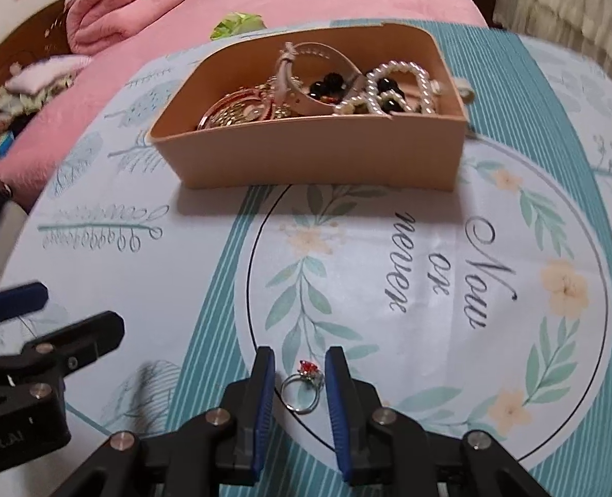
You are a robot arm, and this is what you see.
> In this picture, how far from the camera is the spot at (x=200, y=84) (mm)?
Somewhere near 215 millimetres.
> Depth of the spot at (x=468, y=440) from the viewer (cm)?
That's 6.3 centimetres.
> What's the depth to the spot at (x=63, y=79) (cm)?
Depth: 102.8 centimetres.
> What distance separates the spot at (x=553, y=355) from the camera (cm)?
It's 10.5 centimetres away.
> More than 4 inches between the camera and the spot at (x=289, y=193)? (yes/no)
Yes.
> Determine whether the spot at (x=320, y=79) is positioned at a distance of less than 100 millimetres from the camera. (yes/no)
No.
